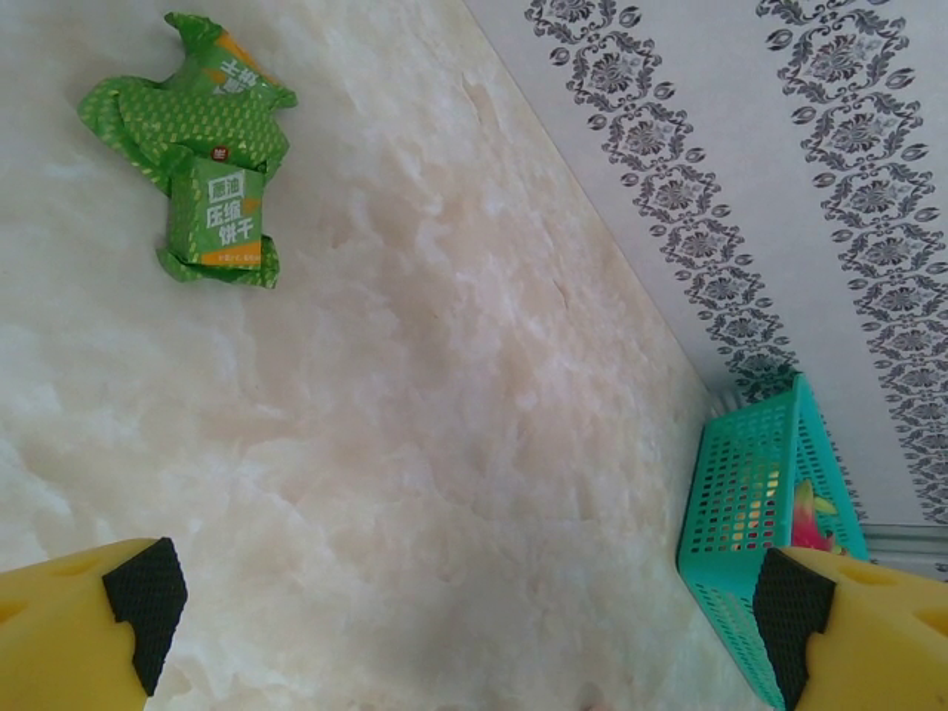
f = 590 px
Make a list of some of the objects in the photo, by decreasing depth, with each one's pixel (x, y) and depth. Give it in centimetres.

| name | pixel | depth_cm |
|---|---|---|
| teal plastic basket | [751, 462] | 56.5 |
| green snack packet | [215, 62] | 23.9 |
| green snack packet | [215, 231] | 23.1 |
| green snack packet | [156, 129] | 21.8 |

